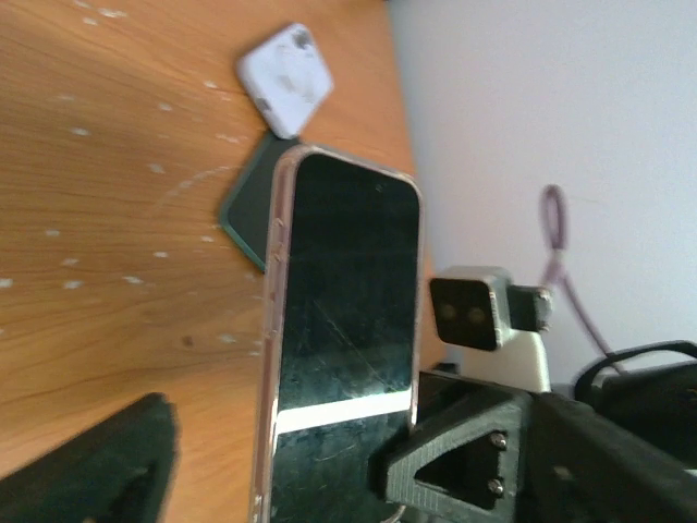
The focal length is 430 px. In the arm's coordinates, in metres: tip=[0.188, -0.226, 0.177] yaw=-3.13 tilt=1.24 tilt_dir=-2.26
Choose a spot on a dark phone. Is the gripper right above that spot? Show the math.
Dark phone: at (243, 217)
Spot straight below the gripper: left of the image
Error right in the image ≈ 0.127 m
Error up in the image ≈ 0.149 m
Image right, in the arm's axes = (cos(yaw), sin(yaw)) = (cos(-3.13), sin(-3.13)) = (-1.000, -0.012)
Image up, in the arm's axes = (-sin(yaw), cos(yaw)) = (0.012, -1.000)
Move = error right * image right + error up * image up = 0.127 * (-1.000, -0.012) + 0.149 * (0.012, -1.000) = (-0.125, -0.151) m
Target = tip + move = (0.188, -0.226) + (-0.125, -0.151) = (0.063, -0.377) m
Length of the move = sqrt((-0.125)^2 + (-0.151)^2) = 0.196 m
Lined up (within 0.02 m)? 0.196 >= 0.02, so no
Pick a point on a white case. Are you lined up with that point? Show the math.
White case: at (284, 75)
Spot straight below the gripper: left of the image
Error right in the image ≈ 0.146 m
Error up in the image ≈ 0.300 m
Image right, in the arm's axes = (cos(yaw), sin(yaw)) = (cos(-3.13), sin(-3.13)) = (-1.000, -0.012)
Image up, in the arm's axes = (-sin(yaw), cos(yaw)) = (0.012, -1.000)
Move = error right * image right + error up * image up = 0.146 * (-1.000, -0.012) + 0.300 * (0.012, -1.000) = (-0.142, -0.302) m
Target = tip + move = (0.188, -0.226) + (-0.142, -0.302) = (0.046, -0.528) m
Length of the move = sqrt((-0.142)^2 + (-0.302)^2) = 0.334 m
Lined up (within 0.02 m)? 0.334 >= 0.02, so no
